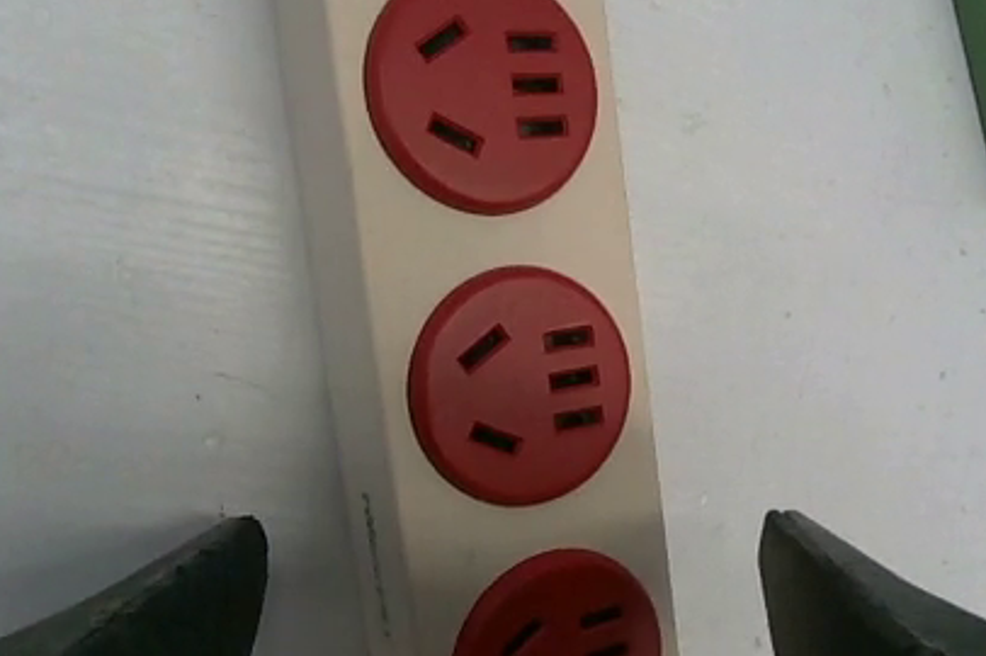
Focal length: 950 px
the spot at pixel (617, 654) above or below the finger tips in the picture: below
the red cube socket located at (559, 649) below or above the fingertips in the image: below
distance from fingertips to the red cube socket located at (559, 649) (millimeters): 20
